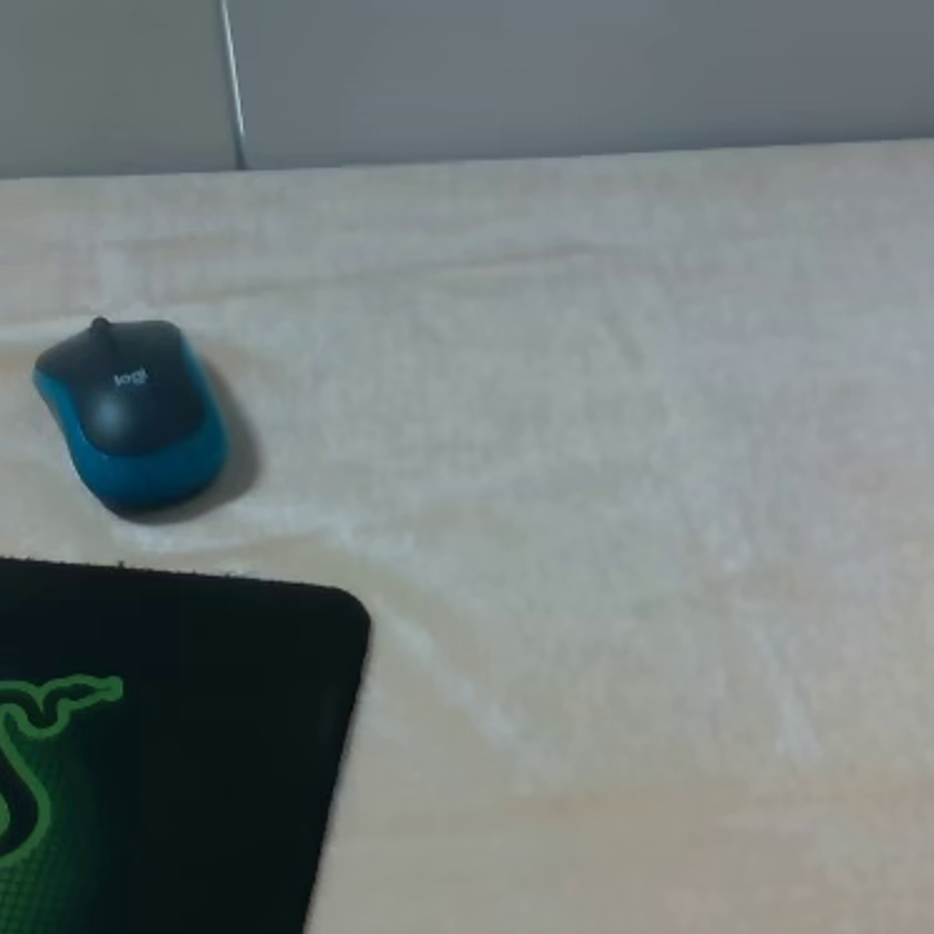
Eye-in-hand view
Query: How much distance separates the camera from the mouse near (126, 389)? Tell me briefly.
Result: From the viewpoint of this photo, the mouse near (126, 389) is 51.0 cm away.
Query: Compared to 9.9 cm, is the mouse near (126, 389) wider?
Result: nope
